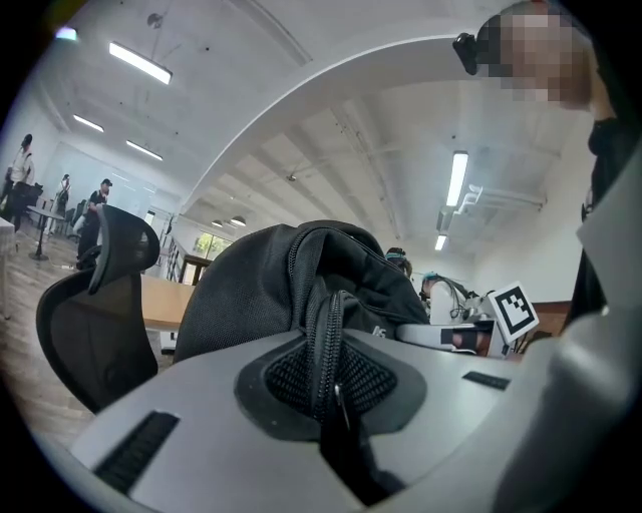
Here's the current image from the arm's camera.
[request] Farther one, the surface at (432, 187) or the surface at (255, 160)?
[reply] The surface at (255, 160)
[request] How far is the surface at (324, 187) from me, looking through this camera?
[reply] 14.4 feet
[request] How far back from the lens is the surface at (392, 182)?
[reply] 10.3 feet
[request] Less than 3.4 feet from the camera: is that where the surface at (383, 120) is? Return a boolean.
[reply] False
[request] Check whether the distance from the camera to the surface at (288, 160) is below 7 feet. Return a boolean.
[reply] False
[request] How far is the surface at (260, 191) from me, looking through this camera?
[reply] 16.6 feet
